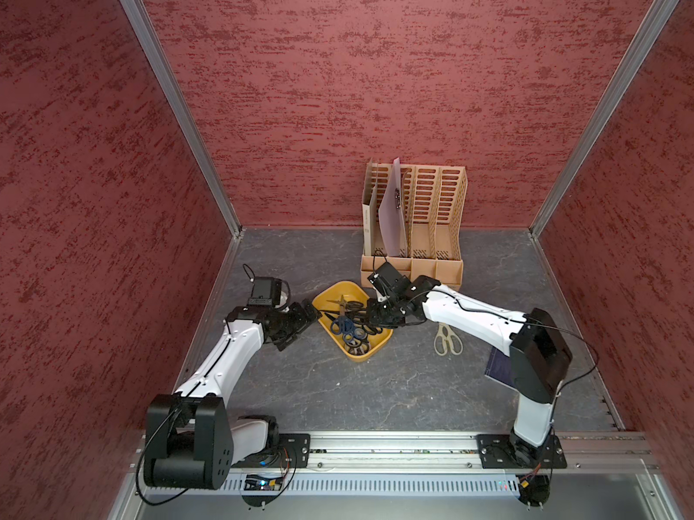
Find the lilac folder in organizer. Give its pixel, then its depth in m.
(394, 239), 1.099 m
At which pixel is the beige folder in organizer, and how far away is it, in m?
(368, 239), 0.963 m
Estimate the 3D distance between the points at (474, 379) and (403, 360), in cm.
20.0
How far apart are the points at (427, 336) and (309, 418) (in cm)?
39.8
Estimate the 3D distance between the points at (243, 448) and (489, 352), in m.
0.683
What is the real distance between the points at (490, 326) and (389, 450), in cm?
46.7
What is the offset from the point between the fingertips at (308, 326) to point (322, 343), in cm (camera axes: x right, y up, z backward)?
2.8, -6.6, -6.5
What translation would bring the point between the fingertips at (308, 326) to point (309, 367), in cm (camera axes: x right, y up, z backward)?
-0.2, -12.1, -2.1
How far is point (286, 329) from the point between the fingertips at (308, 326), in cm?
13.1
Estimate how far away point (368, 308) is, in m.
0.769
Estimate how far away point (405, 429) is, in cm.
79.8
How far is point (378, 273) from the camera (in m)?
0.690
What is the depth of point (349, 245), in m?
1.186
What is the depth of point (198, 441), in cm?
40.7
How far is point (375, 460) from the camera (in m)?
0.746
